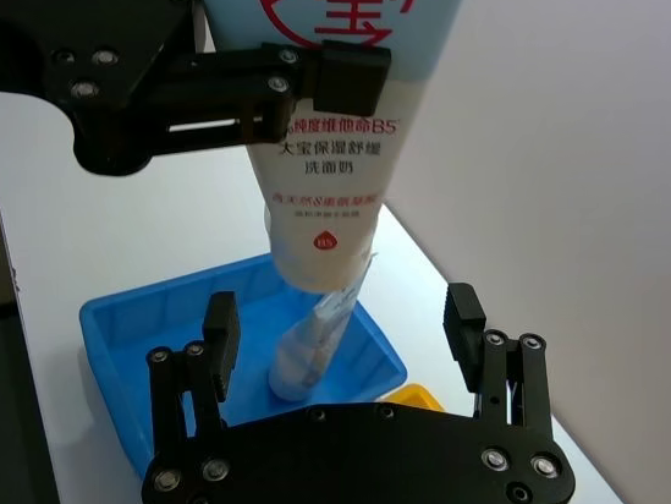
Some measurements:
Measure how far the held tube at x=326, y=147 and the spot at pixel x=350, y=371 are from each other. In millimetres, please. No need to be exact. Just the number.
367
Which is farther away in this picture, the spot at pixel x=202, y=219 or the held tube at x=326, y=147?
spot at pixel x=202, y=219
Distance between the spot at pixel x=625, y=363 and the spot at pixel x=119, y=297 please
In millimetres, please. No need to be exact. Just the number.
487
Where along the depth axis is the spot at pixel x=604, y=220, counting from the camera? In millimetres, please. No need to be exact. Just the number.
474
Please tell me the depth of the spot at pixel x=625, y=363 as seen from the camera. In millimetres, please. No need to be exact. Just the number.
480
Which is closest to the camera between the spot at pixel x=83, y=429 and the spot at pixel x=32, y=503?
spot at pixel x=83, y=429
Not the pixel distance, the real one: how far is the spot at pixel x=32, y=503 from the spot at pixel x=604, y=220? In millimetres, please. No need to be exact. Just the number.
1066
Camera distance of the spot at pixel x=350, y=371? In millimetres, please. No need to be exact. Just the number.
479
